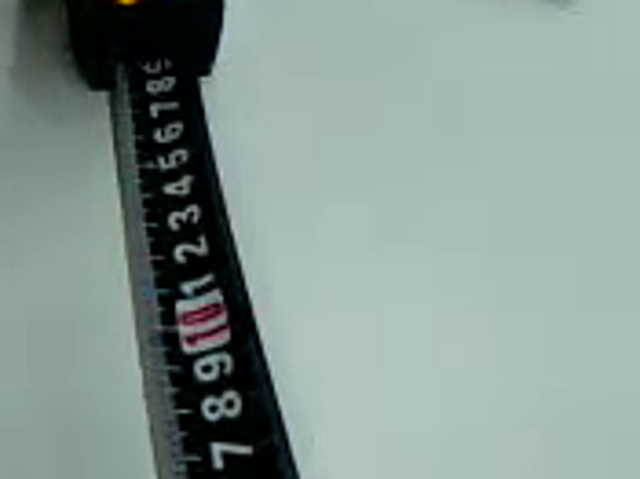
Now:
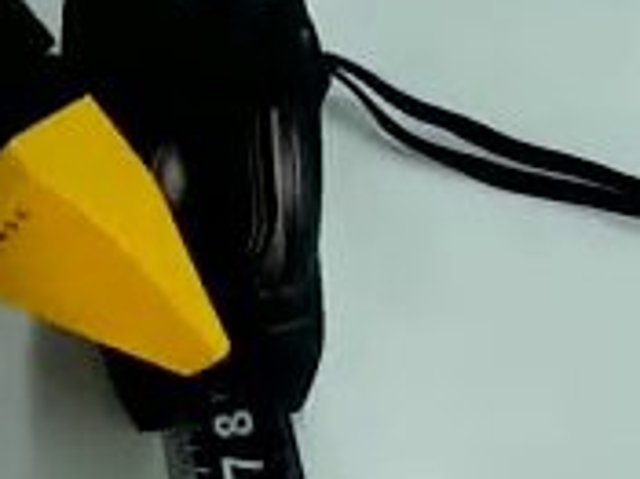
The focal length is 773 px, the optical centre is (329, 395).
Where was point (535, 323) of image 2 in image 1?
[396, 34]
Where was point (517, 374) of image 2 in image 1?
[378, 60]
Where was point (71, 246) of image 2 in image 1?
out of view
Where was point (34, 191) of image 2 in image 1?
out of view
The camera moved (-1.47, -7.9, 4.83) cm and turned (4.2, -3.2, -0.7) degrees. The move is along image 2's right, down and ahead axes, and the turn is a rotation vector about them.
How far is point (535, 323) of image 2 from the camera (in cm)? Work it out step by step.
Same point in image 1: (396, 34)
Lens distortion: too large to triangulate
Depth by eye ~ 18.1 cm
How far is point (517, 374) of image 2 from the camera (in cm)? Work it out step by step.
Same point in image 1: (378, 60)
Lens distortion: too large to triangulate
Depth by eye ~ 17.3 cm
